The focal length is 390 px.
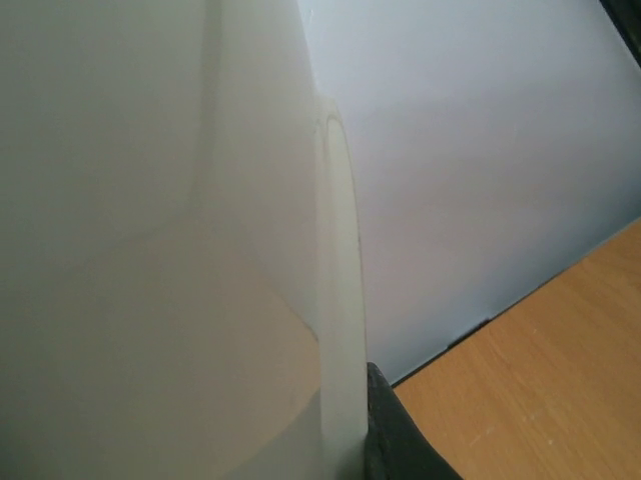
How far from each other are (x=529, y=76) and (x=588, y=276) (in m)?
0.297

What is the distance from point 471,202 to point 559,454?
361 mm

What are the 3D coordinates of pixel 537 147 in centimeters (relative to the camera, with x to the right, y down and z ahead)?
(33.0, -13.8, 59.0)

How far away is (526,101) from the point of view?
22.42 inches

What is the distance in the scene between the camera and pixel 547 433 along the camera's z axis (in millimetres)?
424

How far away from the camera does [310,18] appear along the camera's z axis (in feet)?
1.808

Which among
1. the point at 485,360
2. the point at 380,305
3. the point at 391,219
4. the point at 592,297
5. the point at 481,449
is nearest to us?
the point at 481,449

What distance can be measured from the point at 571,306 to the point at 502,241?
15.2cm

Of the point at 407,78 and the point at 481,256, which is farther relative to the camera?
the point at 481,256

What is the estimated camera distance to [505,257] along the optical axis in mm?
653

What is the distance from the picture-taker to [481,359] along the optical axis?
0.572 m

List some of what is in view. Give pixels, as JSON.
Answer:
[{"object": "plate", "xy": [150, 251]}]

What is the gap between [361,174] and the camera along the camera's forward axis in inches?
24.59

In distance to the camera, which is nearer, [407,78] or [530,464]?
[530,464]

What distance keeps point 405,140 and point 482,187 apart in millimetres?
145

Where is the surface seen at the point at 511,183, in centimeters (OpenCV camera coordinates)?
(30.0, -8.6, 61.2)

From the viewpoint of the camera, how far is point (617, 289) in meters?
0.496

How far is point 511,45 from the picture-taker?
0.546 metres
